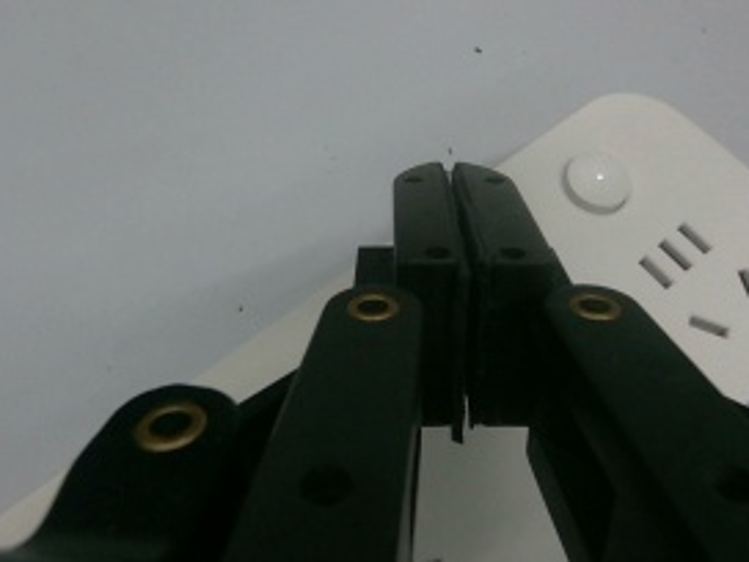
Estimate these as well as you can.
Looking at the picture, what's the actual width of the round button at 596,180? In cm, please. Digits only.
1.4
